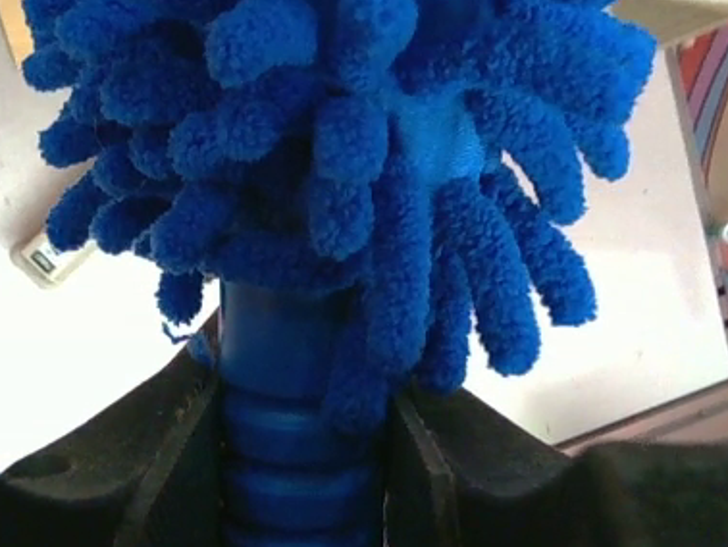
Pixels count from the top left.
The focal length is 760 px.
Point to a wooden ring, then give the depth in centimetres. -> Can't see any wooden ring.
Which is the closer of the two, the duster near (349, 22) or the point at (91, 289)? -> duster near (349, 22)
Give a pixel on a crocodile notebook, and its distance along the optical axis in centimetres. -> Can't see any crocodile notebook.
